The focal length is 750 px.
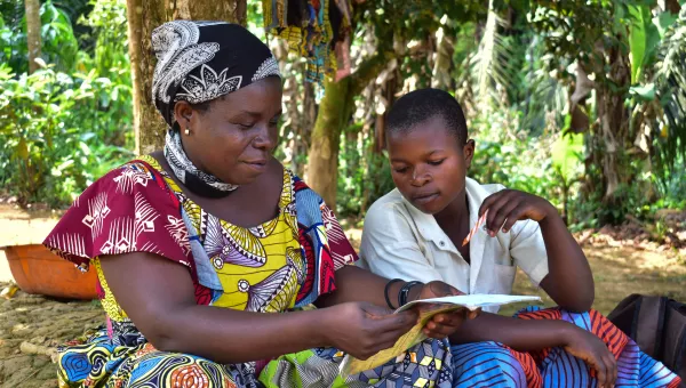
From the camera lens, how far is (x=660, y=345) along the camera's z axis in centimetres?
259

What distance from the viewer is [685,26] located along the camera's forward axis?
279 inches

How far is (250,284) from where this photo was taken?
6.66 feet

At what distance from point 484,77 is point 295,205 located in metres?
8.17

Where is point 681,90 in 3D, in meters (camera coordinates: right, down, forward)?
(3.29, -1.00, 7.28)

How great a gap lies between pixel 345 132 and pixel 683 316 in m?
6.63

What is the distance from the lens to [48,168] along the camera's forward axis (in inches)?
328

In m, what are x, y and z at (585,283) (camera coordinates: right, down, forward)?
(0.78, 0.29, 2.41)

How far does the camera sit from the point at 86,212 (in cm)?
193

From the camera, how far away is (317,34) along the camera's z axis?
165 inches

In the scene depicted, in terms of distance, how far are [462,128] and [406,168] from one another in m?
0.25

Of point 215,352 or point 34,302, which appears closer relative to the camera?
point 215,352

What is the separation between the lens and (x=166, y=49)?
6.44 feet

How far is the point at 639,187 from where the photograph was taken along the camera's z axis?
25.0 ft

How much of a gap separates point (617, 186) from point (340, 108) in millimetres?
3220

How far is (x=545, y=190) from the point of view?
8578 millimetres

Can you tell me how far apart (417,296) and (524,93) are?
1093 cm

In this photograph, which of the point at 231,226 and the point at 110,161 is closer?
the point at 231,226

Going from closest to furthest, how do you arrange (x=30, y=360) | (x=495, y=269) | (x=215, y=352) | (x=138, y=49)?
(x=215, y=352), (x=495, y=269), (x=30, y=360), (x=138, y=49)

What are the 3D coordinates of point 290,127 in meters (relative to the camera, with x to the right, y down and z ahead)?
(-0.54, -0.70, 7.82)

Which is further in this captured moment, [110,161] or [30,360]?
[110,161]

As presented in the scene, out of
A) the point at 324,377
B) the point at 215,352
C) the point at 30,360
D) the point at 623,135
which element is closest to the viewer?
the point at 215,352

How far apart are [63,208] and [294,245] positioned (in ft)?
21.7
